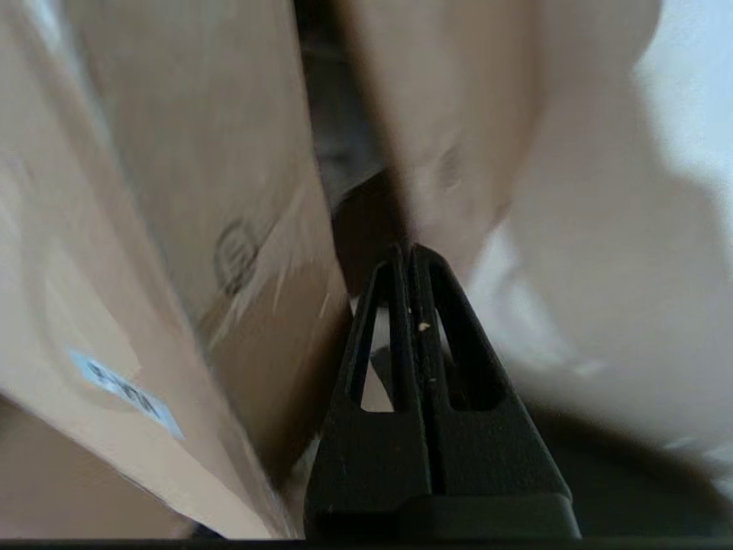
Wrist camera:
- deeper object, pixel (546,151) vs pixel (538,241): Pixel (538,241)
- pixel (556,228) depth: 29.0 centimeters
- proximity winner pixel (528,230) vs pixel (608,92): Pixel (608,92)
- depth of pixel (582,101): 22.7 centimeters
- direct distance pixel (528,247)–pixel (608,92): 11.5 centimeters
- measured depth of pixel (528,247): 31.3 centimeters
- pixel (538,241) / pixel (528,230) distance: 1.0 centimeters
